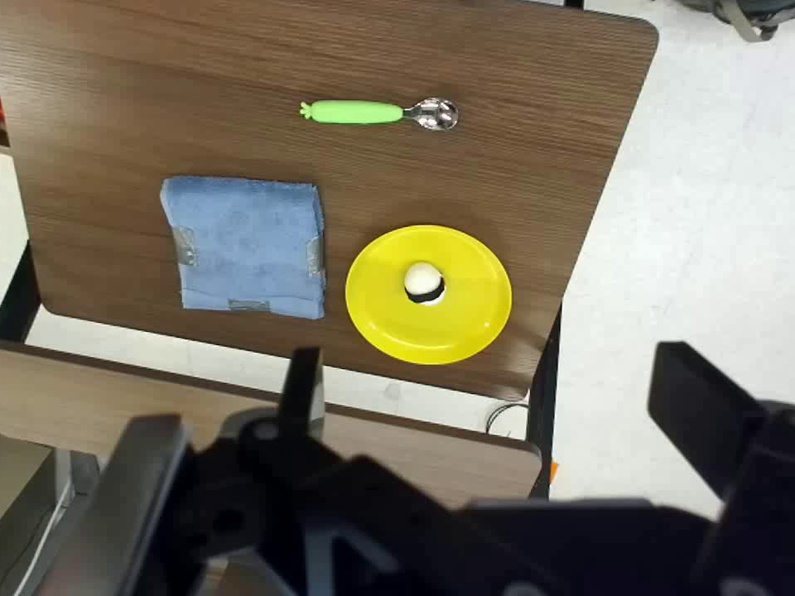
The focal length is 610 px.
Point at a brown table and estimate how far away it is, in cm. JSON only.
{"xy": [186, 108], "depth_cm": 60.4}
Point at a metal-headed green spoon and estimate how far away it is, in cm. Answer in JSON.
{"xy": [375, 112], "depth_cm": 57.2}
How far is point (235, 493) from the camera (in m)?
0.103
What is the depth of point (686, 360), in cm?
14.4
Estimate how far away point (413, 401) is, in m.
1.677
